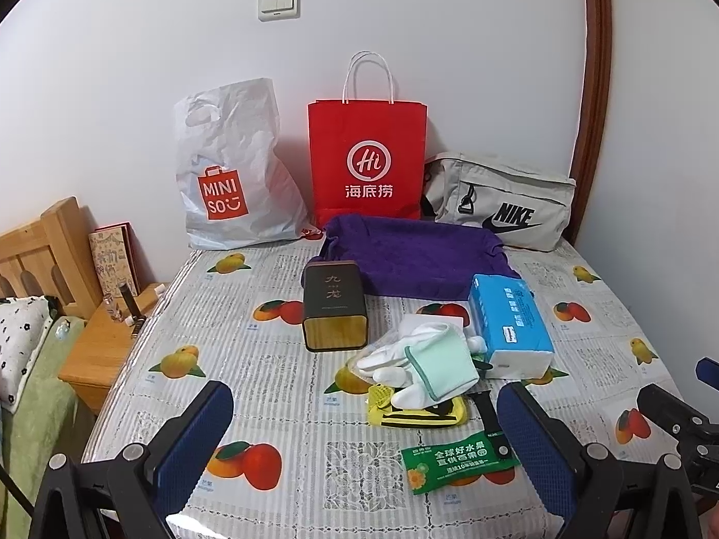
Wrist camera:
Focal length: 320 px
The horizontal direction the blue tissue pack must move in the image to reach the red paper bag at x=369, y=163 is left.
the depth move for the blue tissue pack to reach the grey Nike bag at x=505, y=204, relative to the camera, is farther
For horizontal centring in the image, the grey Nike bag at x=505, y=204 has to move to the left.
